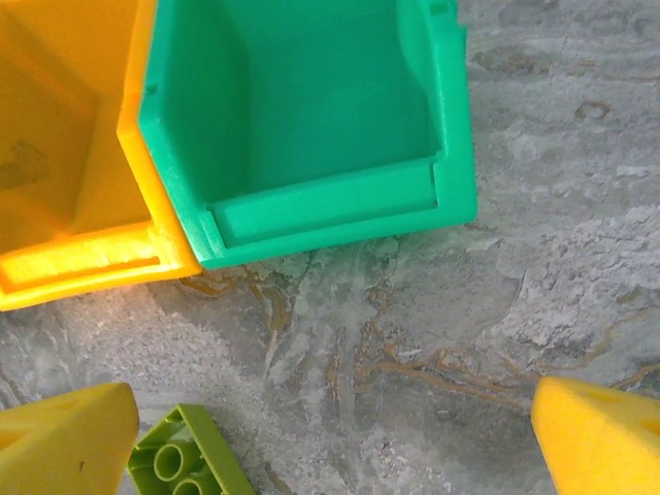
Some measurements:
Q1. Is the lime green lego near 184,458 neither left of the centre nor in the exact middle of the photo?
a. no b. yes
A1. a

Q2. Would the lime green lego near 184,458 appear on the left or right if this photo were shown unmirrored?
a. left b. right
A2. a

